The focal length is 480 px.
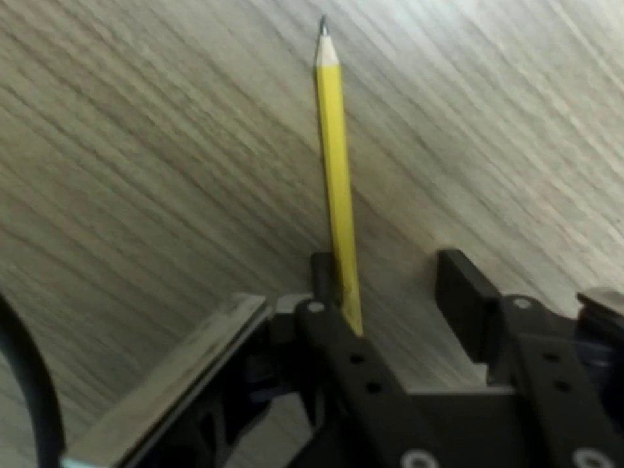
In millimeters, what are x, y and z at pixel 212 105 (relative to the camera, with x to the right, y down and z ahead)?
(-32, -42, 155)

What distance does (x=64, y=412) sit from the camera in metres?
0.194

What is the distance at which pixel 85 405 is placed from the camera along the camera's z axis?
192 millimetres

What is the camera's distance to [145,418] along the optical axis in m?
0.086

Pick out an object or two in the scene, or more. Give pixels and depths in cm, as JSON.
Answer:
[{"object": "pencil", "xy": [336, 149], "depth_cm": 15.3}]

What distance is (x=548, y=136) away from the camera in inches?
6.12

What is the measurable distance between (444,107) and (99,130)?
11.4 cm

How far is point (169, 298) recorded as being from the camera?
0.175m

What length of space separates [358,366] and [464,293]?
0.065 meters

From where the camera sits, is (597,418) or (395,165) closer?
(597,418)

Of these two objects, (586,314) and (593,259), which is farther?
(593,259)

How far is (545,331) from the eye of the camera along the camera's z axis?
0.377ft

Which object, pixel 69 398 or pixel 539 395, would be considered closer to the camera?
pixel 539 395

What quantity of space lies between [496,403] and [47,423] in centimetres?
17.7

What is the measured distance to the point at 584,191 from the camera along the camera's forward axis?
0.528 feet

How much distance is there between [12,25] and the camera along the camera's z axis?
0.147 metres

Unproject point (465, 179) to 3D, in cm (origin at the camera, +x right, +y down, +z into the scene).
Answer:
(5.1, -1.8, 16.0)

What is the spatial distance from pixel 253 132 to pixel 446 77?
63 mm
